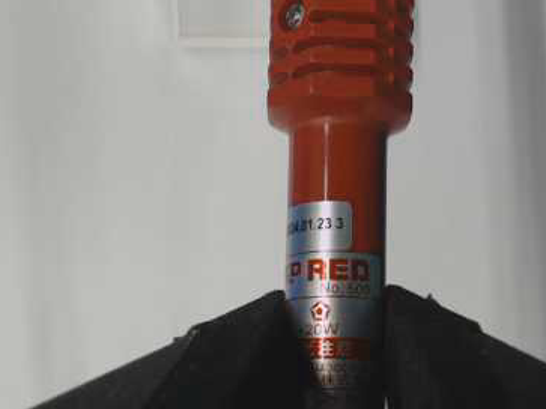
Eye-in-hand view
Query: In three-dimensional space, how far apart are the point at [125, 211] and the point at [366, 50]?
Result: 5.1 in
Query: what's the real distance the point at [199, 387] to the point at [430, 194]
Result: 7.6 in
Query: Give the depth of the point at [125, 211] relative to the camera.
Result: 10.6 in
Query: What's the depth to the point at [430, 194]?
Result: 11.2 in
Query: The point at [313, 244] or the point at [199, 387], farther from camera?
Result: the point at [313, 244]
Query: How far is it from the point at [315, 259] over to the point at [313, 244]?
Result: 0.1 in
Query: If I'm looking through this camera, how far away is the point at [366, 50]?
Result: 6.1 in
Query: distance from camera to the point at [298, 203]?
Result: 6.2 in
